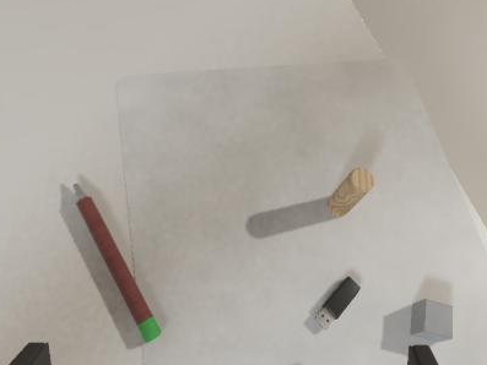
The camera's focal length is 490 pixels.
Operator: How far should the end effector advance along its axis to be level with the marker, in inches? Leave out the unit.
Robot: 8.3
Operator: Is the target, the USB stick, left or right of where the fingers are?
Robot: right
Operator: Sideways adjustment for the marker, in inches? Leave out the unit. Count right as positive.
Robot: -4.5
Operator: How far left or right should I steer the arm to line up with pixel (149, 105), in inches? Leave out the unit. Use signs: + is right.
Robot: -4.7
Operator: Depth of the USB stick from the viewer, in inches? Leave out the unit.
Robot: 15.2
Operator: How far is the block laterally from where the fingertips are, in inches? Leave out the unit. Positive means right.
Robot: 4.8
